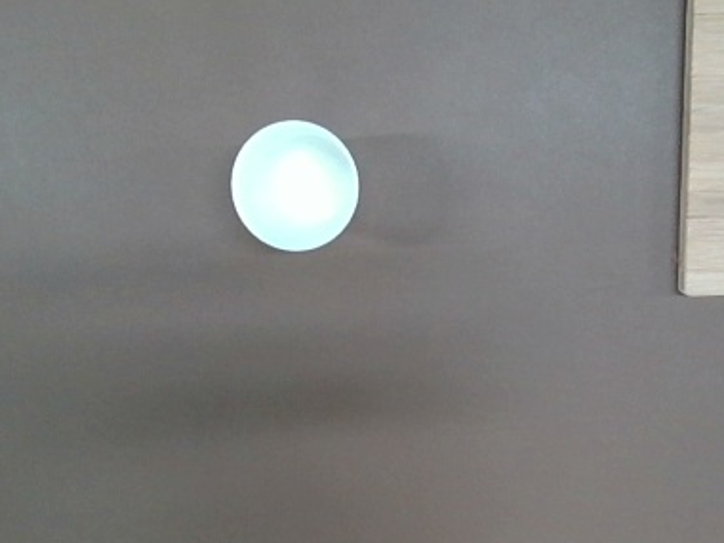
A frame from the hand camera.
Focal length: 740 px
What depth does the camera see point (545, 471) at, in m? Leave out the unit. 0.534
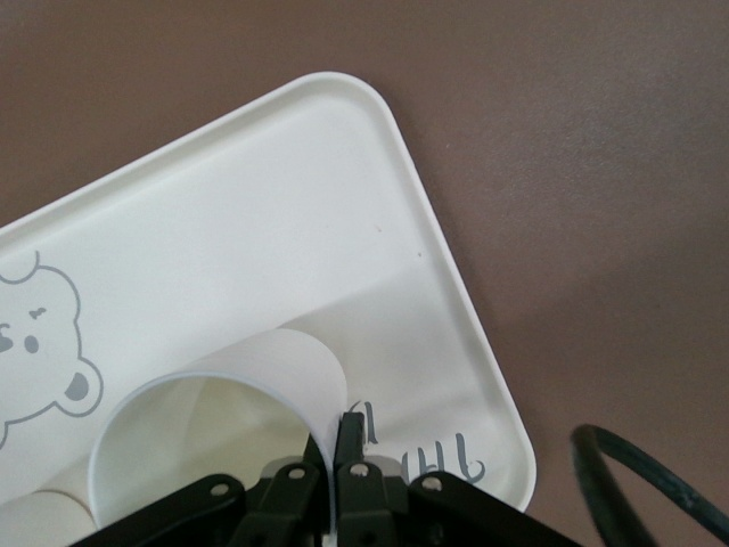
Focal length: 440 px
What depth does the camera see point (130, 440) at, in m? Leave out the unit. 0.145
